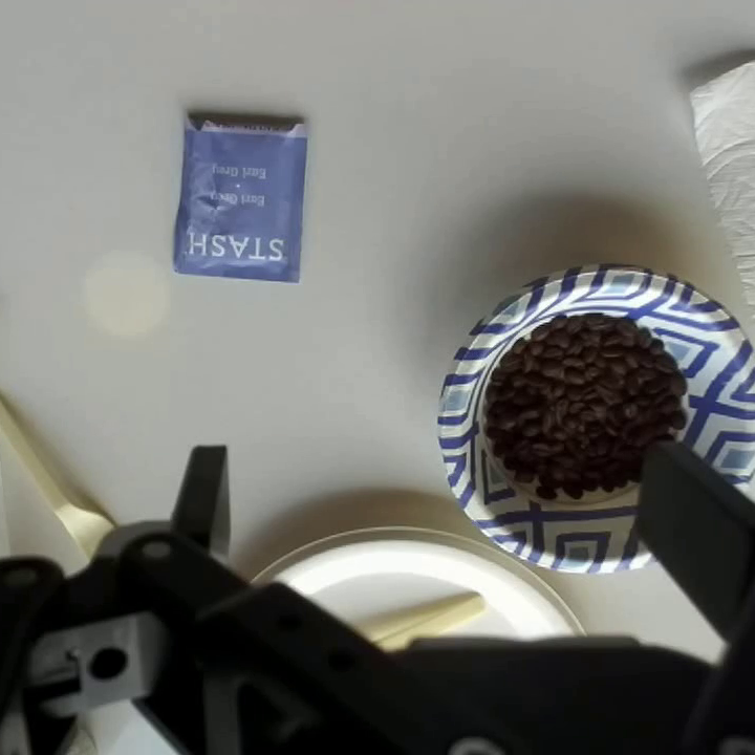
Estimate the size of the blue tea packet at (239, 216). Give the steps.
True size ~ 8.0 cm
Edge pixels: (235, 277), (246, 115)
Apparent size = sqrt((246 - 235)**2 + (277 - 115)**2) = 162 px
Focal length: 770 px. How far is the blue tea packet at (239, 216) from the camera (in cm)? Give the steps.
Depth = focal length * true size / apparent size = 770 * 8.0 / 162 = 38.0 cm
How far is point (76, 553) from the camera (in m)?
0.439
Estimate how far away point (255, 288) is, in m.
0.399
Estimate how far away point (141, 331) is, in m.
0.410
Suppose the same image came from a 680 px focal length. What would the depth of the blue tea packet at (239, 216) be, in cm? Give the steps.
Depth = focal length * true size / apparent size = 680 * 8.0 / 162 = 33.6 cm
